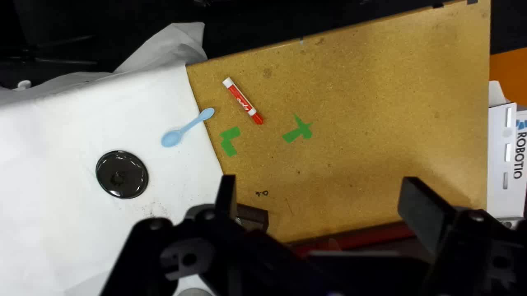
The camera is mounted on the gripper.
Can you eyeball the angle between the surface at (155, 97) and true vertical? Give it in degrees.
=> 89 degrees.
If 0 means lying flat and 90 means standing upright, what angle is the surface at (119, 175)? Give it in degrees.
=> 4 degrees.
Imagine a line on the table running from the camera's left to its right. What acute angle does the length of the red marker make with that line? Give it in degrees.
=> 53 degrees.
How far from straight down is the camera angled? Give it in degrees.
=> 19 degrees.
